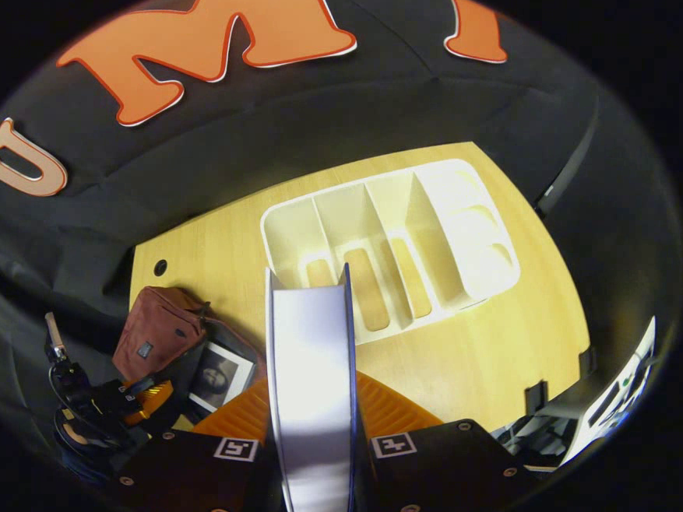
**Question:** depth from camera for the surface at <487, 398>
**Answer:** 0.331 meters.

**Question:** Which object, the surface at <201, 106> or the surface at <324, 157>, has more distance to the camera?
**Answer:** The surface at <324, 157>.

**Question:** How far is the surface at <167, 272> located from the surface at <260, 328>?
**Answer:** 0.349 meters.

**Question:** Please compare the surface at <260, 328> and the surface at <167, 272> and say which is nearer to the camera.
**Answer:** The surface at <260, 328>.

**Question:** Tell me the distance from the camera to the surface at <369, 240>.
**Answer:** 0.489 meters.

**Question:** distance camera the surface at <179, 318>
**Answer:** 0.399 meters.

